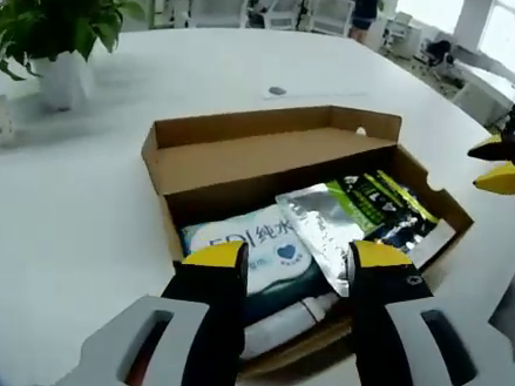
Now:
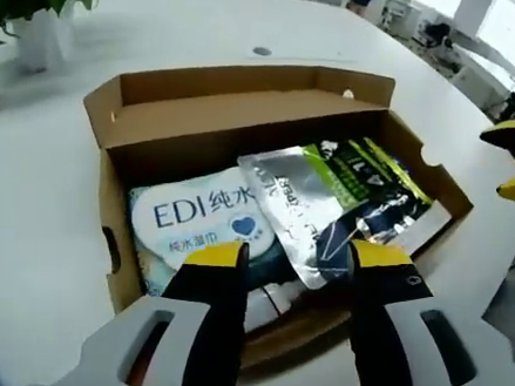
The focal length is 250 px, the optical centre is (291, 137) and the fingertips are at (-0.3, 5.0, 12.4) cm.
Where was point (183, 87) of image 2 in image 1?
[213, 131]
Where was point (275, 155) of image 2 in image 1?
[305, 192]
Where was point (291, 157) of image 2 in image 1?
[318, 194]
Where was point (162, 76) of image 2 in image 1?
[193, 123]
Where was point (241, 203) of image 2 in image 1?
[282, 234]
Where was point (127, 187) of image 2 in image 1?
[179, 225]
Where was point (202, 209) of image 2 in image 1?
[251, 241]
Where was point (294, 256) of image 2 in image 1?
[328, 273]
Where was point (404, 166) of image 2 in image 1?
[412, 192]
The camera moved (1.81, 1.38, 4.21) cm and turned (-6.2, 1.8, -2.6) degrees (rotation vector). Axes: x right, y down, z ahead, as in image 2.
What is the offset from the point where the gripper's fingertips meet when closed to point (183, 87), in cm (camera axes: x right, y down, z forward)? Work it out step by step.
Match in image 1: (213, 131)
Lens distortion: too large to triangulate
Depth ≈ 29.3 cm
Right of the camera ≈ -13.8 cm
Down from the camera ≈ -6.4 cm
Offset = (right, down, depth) − fingertips = (-13.8, -6.4, 29.3) − (-0.3, 5.0, 12.4) = (-13.5, -11.4, 16.9) cm
Between the fingers? no
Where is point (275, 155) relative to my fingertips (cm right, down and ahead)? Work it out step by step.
Match in image 1: (305, 192)
Lens distortion: small
With the camera's turn undone = (305, 192) rotated by (6.2, -1.8, 2.6) degrees = (295, 165)
Disparity in x = 295 − 275 = 20 px
Pixels from centre = 295 − 291 = 4 px
Depth = (focal length × move right − pixels from centre × move ahead) / disparity = (250 × 1.81 − 4 × 4.21) / 20 = (452.5 − 16.84) / 20 = 435.66 / 20 = 21.8 cm
Right of the camera = (x − centre x) × depth / focal length = (275 − 291) × 21.8 / 250 = -1.4 cm
Down from the camera = (y − centre y) × depth / focal length = (155 − 137) × 21.8 / 250 = 1.6 cm
Offset = (right, down, depth) − fingertips = (-1.4, 1.6, 21.8) − (-0.3, 5.0, 12.4) = (-1.1, -3.4, 9.4) cm
Between the fingers? no
